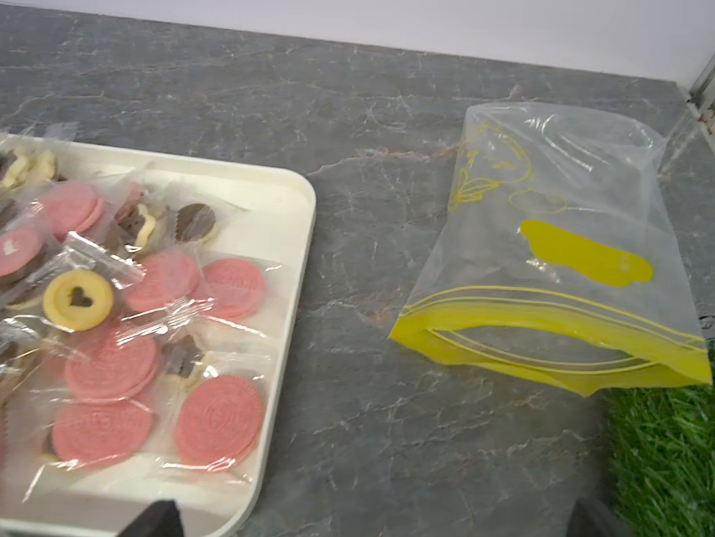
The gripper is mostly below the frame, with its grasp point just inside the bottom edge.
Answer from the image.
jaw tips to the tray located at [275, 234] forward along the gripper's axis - 23.3 centimetres
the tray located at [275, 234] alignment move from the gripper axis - left: 6.9 centimetres, down: 3.2 centimetres
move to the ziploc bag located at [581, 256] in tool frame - right: 11.8 centimetres, down: 2.0 centimetres, forward: 17.3 centimetres
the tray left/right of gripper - left
